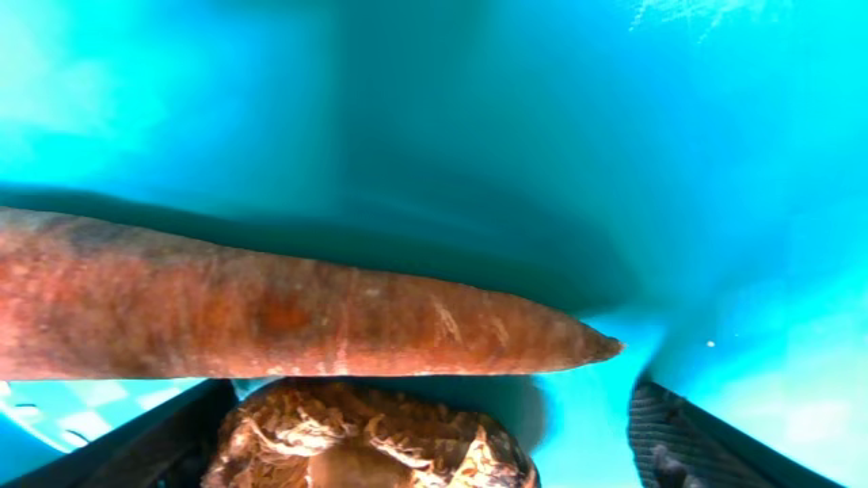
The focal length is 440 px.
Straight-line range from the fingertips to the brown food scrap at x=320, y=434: 1 inch.
